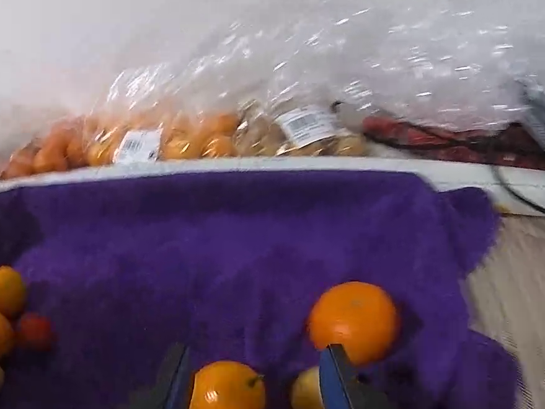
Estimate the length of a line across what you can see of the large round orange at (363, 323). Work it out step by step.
Actual size ≈ 4.0 cm
Endpoints: (314, 303), (397, 338)
Apparent size = √((397 - 314)² + (338 - 303)²) = 90 px
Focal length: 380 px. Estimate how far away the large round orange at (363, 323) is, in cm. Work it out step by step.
Distance = focal length · actual size / apparent size = 380 · 4.0 / 90 = 16.9 cm
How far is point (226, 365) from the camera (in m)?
0.151
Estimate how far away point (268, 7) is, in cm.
31.9
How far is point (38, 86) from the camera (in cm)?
40.2
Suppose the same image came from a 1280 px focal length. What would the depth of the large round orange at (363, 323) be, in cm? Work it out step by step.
Distance = focal length · actual size / apparent size = 1280 · 4.0 / 90 = 56.9 cm
